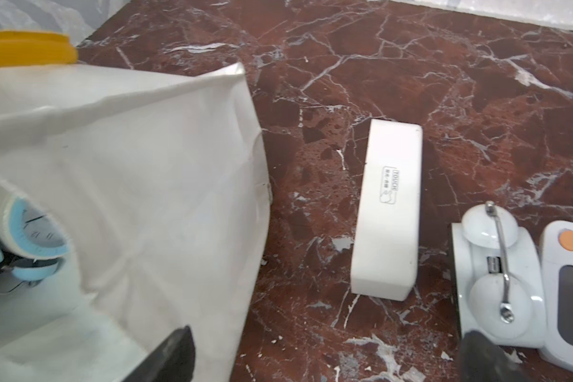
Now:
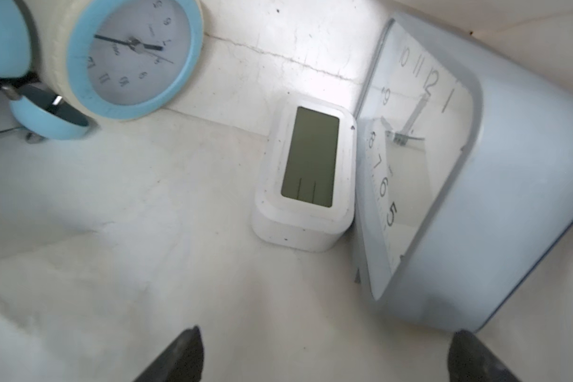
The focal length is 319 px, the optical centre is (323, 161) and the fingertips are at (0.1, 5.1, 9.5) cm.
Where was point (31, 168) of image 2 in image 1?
[35, 297]
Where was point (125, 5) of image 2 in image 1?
[26, 204]
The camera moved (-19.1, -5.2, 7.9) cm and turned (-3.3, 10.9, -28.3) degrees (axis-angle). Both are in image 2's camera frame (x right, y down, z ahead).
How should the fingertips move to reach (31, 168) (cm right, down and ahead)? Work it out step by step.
In image 1: (35, 297)
Lens distortion: small
Corrected for the turn = (35, 297) rotated by (3.3, -10.9, 28.3) degrees = (-131, 103)
Parallax in x = -131 - 31 = -162 px
Pixels from centre = -131 - 323 = -454 px
Depth = (focal length * move right - pixels from centre * move ahead) / parallax = (319 * (-19.1) - (-454) * 7.9) / (-162) = (-6092.9 - (-3586.6)) / (-162) = -2506.3 / (-162) = 15.5 cm
Right of the camera = (x - centre x) * depth / focal length = (31 - 323) * 15.5 / 319 = -14.2 cm
Down from the camera = (y - centre y) * depth / focal length = (168 - 161) * 15.5 / 319 = 0.3 cm
Offset = (right, down, depth) - fingertips = (-14.2, 0.3, 15.5) - (0.1, 5.1, 9.5) = (-14.3, -4.8, 6.0) cm
Between the fingers? no
